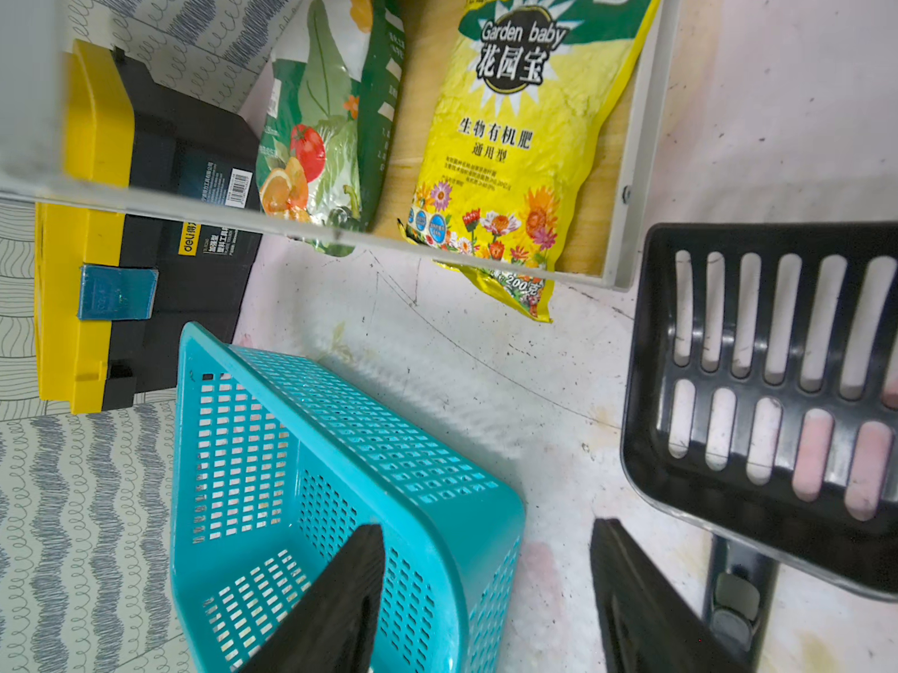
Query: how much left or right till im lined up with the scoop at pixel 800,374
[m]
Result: Something like 0.125 metres to the right.
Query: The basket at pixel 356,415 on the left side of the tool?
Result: yes
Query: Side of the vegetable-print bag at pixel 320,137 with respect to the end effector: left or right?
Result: The vegetable-print bag at pixel 320,137? left.
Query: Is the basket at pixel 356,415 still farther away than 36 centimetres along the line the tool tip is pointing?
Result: no
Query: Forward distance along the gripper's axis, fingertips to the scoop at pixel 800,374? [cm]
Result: Roughly 6.6 centimetres.
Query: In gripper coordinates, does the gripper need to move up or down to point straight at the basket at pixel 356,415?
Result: For pointing at the basket at pixel 356,415, the required vertical shift in the end effector's frame is down.
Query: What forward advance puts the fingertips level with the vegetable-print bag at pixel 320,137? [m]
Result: 0.182 metres.
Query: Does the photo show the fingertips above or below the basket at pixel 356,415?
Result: In the photo, the fingertips are below the basket at pixel 356,415.
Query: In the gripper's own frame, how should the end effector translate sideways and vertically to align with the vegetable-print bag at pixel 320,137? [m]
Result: Move the gripper 0.097 metres to the left and 0.079 metres up.
